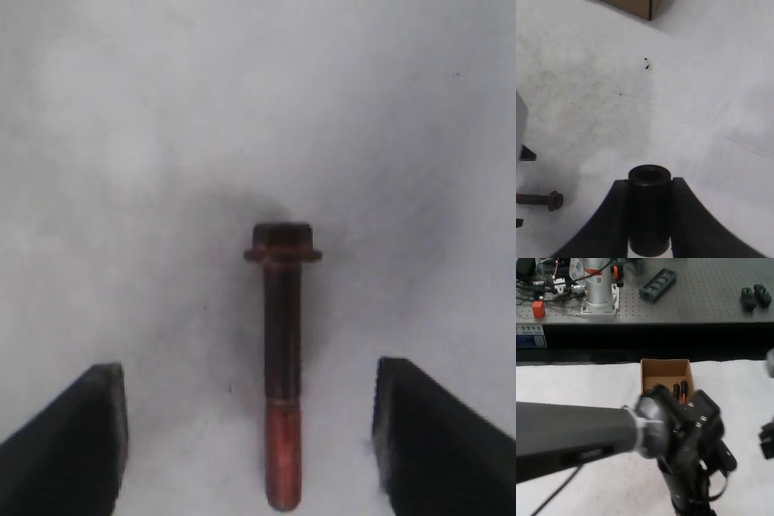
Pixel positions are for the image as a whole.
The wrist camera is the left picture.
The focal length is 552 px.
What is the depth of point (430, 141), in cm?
17.5
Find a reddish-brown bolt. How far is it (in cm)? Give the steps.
Position in the image: (284, 371)
Opposite edges: (283, 223), (283, 510)
Size in pixels = 510 - 223 = 287 px
Actual size ~ 7.7 cm
Distance from the camera = focal length * actual size / size in pixels = 552 * 7.7 / 287 = 14.8 cm
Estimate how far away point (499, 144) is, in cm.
17.9
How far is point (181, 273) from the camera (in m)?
0.157
